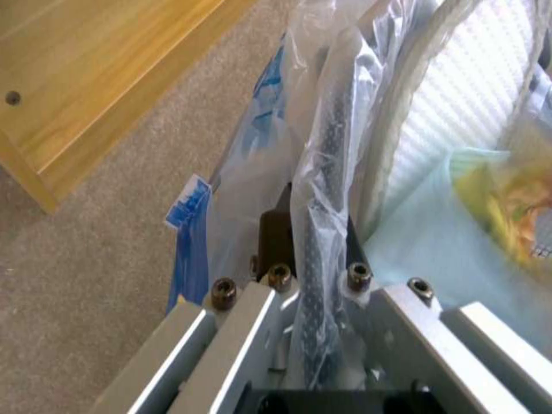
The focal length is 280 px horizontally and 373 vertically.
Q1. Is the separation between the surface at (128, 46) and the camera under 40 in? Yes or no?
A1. yes

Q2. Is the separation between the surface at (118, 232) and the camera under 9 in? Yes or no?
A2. no

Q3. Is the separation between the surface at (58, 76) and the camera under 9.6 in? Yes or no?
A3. no

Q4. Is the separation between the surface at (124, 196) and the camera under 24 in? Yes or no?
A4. yes

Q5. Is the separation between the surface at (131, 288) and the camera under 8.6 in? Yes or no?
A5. no

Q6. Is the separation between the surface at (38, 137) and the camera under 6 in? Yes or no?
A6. no

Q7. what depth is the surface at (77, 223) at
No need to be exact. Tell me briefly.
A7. Around 16 in.

